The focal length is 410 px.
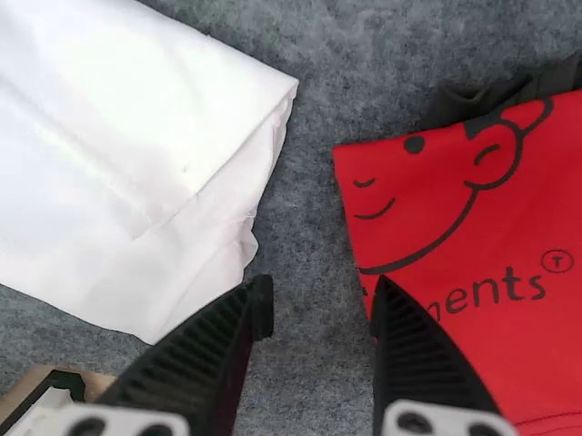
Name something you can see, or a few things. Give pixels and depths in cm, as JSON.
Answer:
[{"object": "dark garment", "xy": [473, 95], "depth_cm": 17.9}, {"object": "red shirt", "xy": [473, 255], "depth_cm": 17.3}]

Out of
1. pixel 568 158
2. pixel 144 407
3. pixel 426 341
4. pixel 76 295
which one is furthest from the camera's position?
pixel 76 295

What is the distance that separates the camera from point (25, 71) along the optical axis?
0.17 m

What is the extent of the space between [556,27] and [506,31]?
0.02 metres

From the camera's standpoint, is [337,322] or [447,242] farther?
[337,322]

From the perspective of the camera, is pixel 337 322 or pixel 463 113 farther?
pixel 337 322

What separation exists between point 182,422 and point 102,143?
138 mm

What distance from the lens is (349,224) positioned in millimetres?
175

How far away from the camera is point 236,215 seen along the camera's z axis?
17.4cm

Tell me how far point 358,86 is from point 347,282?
3.67 inches

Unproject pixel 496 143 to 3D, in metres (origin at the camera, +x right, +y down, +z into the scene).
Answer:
(0.076, -0.029, 0.159)

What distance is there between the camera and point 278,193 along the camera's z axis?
189mm

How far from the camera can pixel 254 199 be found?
17.3cm

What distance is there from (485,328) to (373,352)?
59 mm

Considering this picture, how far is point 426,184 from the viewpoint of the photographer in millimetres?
166

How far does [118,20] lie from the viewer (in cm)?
16.3

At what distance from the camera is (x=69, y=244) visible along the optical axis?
0.18m

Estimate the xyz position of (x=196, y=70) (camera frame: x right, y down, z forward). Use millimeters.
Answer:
(-41, -60, 166)
